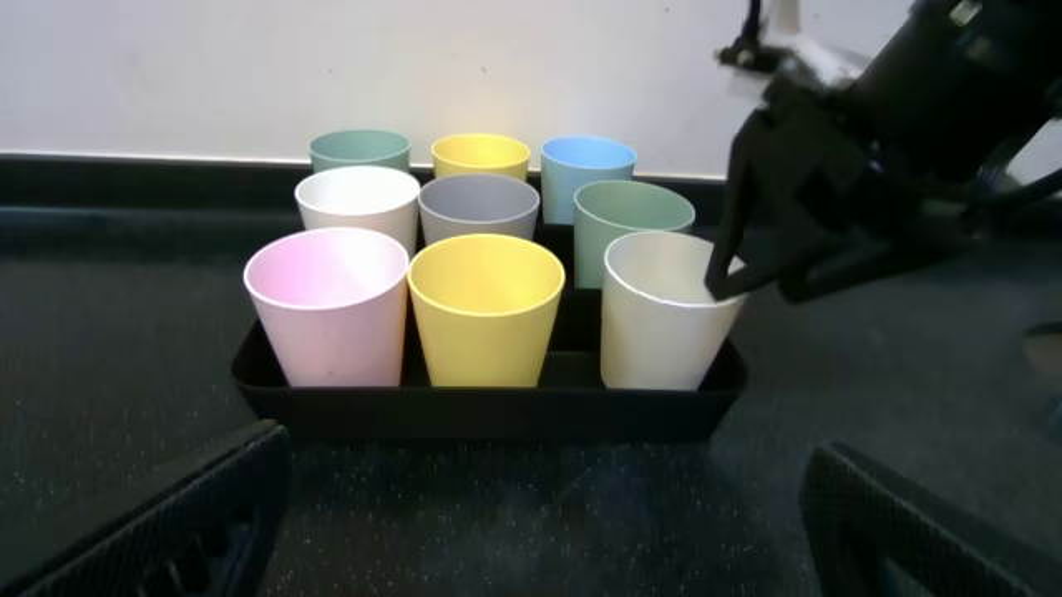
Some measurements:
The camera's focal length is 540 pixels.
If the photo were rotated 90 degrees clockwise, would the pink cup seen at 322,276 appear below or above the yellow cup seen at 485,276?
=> above
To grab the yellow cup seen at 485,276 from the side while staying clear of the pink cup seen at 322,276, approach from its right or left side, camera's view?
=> right
